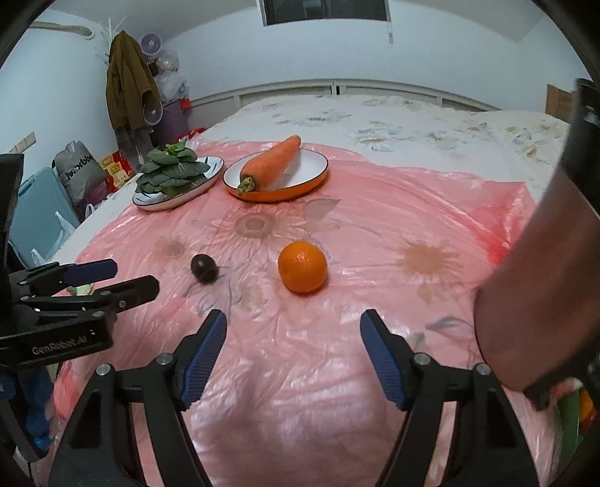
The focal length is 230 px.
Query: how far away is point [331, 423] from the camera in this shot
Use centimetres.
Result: 11.6 cm
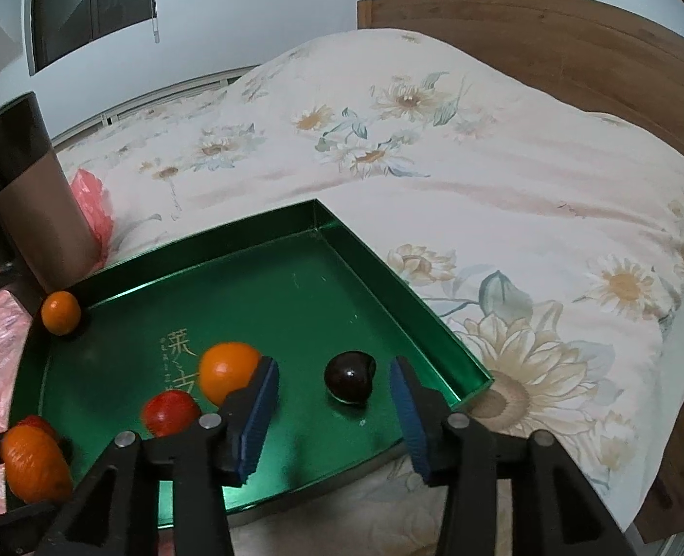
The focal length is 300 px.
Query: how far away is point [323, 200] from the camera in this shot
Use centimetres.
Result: 31.6 cm
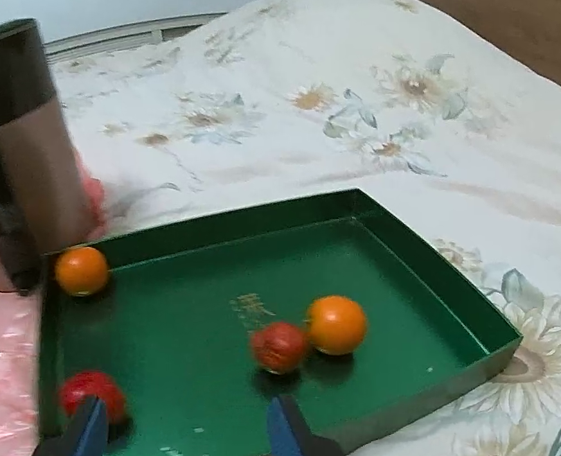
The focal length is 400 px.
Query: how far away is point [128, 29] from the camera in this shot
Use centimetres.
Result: 173.8 cm
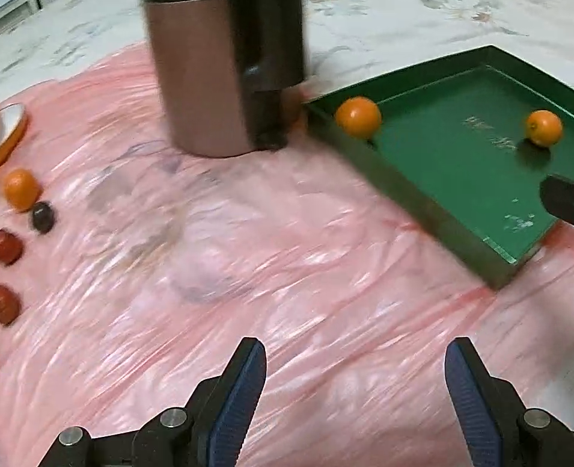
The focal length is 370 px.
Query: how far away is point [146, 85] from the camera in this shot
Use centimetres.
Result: 41.7 cm
